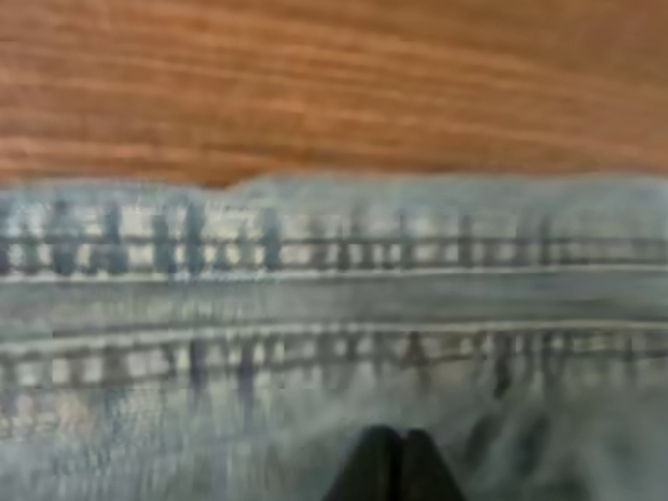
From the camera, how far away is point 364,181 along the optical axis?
0.358ft

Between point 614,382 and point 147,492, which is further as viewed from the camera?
point 614,382

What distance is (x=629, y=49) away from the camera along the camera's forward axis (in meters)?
0.127

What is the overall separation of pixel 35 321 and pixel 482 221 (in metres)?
0.079

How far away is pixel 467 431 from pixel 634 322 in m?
0.045

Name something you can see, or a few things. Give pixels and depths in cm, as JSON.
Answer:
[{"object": "denim", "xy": [545, 378], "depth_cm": 11.3}]

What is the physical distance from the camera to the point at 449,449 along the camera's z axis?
0.351 feet

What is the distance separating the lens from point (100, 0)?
4.05 inches

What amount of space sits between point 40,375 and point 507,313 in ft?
0.265

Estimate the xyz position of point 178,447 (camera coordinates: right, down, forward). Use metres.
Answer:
(-0.025, 0.032, 0.097)

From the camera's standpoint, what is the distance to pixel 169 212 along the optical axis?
0.332ft

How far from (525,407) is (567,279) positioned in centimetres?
2.7

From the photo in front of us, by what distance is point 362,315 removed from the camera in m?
0.106

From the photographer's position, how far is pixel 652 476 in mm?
116

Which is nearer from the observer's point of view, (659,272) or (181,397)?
(181,397)

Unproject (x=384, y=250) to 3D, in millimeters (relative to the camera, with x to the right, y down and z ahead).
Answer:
(10, 0, 109)

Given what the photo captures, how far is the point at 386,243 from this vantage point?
10.9 centimetres
